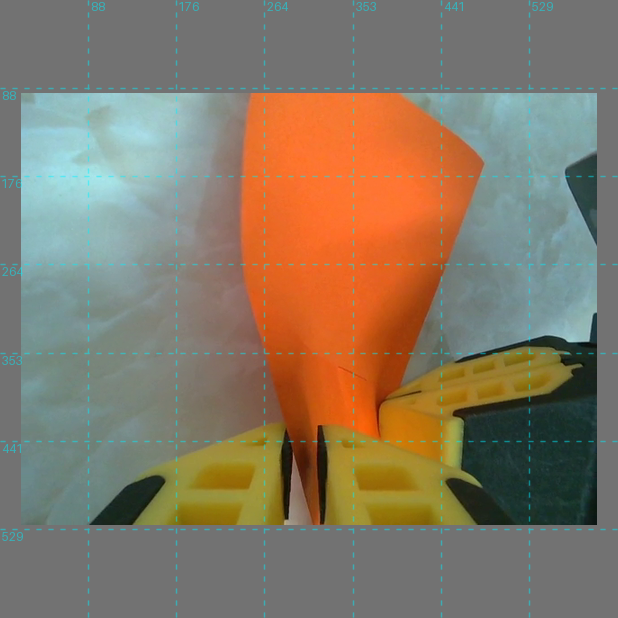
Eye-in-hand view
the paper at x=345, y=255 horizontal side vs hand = right
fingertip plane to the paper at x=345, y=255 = 6cm
